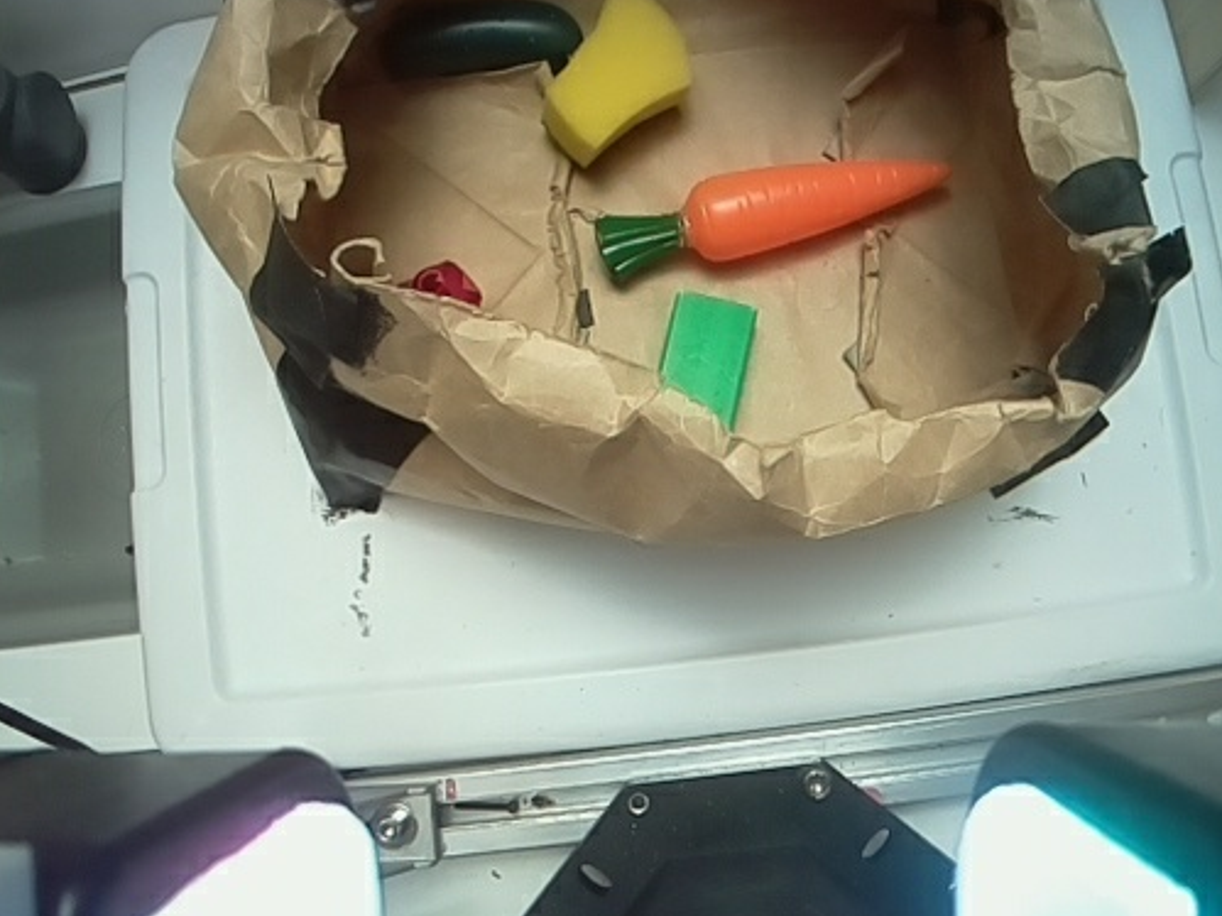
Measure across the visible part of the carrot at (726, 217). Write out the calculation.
Actual size ≈ 12.7 cm
Opposite edges: (598, 244), (948, 171)
Size in the image = sqrt((948 - 598)^2 + (244 - 171)^2) = 358 px
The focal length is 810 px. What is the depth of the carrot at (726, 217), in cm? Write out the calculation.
Depth = focal length * actual size / size in the image = 810 * 12.7 / 358 = 28.7 cm
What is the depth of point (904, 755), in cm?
28.0
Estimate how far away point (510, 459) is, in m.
0.195
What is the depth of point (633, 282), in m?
0.292
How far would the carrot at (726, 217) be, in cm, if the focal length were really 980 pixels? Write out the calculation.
Depth = focal length * actual size / size in the image = 980 * 12.7 / 358 = 34.8 cm
